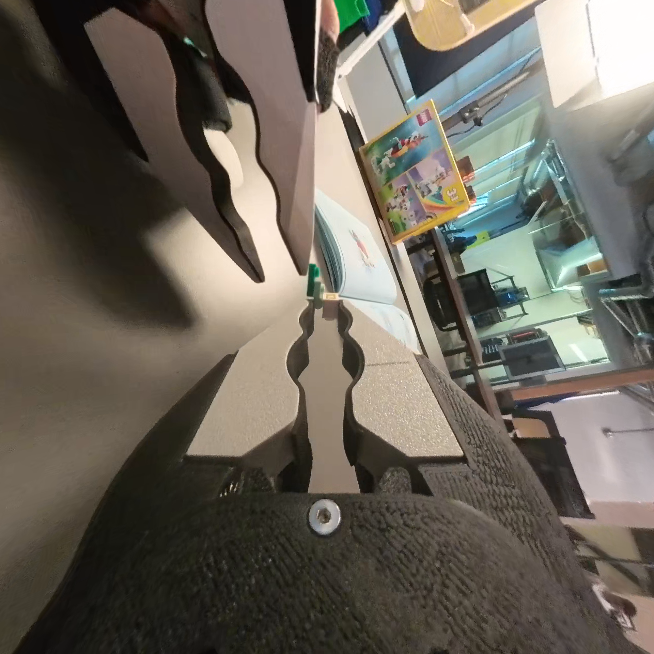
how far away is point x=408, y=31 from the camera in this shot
Somewhere near 148.2 cm.
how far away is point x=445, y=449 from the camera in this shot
Somewhere near 6.6 cm.
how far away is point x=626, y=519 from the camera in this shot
Somewhere near 464.0 cm.
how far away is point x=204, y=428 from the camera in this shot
Somewhere near 7.1 cm.
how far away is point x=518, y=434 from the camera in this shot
Somewhere near 226.7 cm.
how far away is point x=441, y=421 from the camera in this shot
Somewhere near 7.2 cm.
